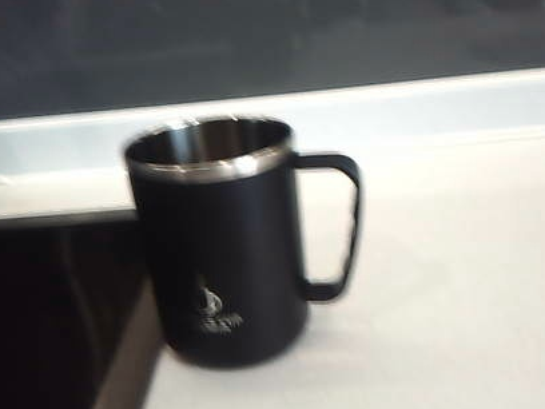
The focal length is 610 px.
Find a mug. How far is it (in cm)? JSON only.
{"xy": [221, 241], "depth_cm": 27.3}
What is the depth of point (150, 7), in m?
0.557
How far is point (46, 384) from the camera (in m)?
0.317
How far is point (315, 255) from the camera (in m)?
0.412
